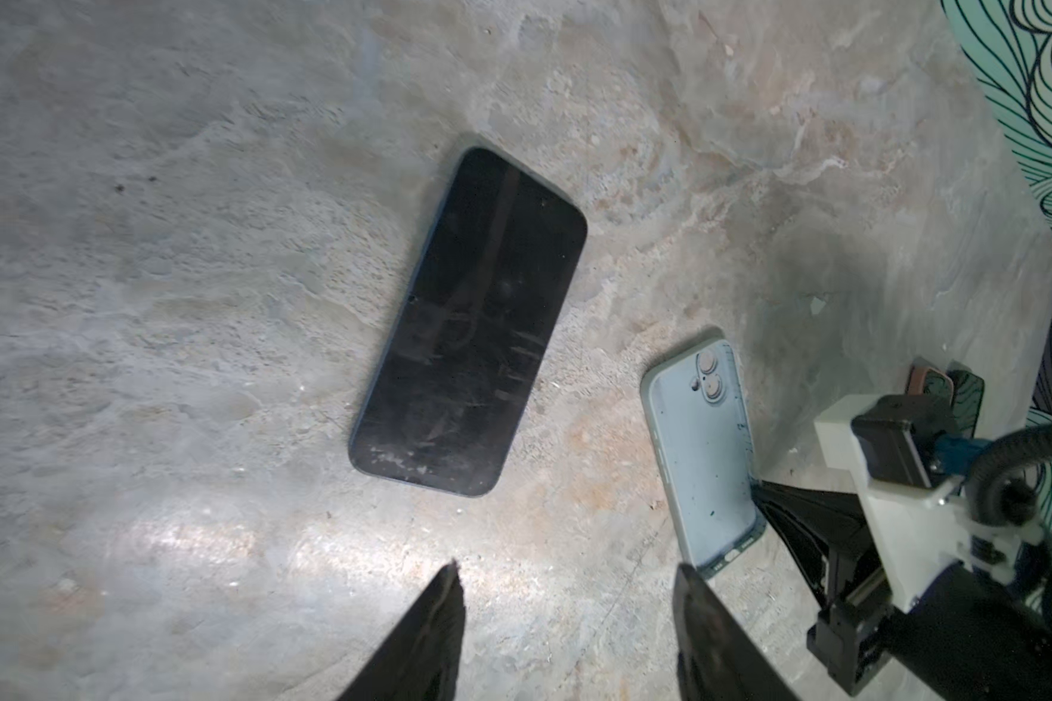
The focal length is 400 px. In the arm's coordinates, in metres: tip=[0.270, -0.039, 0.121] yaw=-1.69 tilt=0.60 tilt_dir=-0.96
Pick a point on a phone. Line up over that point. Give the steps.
Phone: pixel (447, 399)
Going straight down, the gripper lands at: (454, 450)
Gap right in the picture ≈ -0.003 m
Gap up in the picture ≈ 0.024 m
Picture right, in the arm's axes = (cos(yaw), sin(yaw)) = (cos(-1.69), sin(-1.69)) = (-0.119, -0.993)
Picture up, in the arm's axes = (-sin(yaw), cos(yaw)) = (0.993, -0.119)
Move = gap right * picture right + gap up * picture up = -0.003 * (-0.119, -0.993) + 0.024 * (0.993, -0.119) = (0.024, 0.000) m
Goal = tip + move = (0.270, -0.039) + (0.024, 0.000) = (0.294, -0.039) m
Distance to move = sqrt(0.024^2 + 0.000^2) = 0.024 m
Lined up already (within 0.02 m)? 0.024 >= 0.02, so no
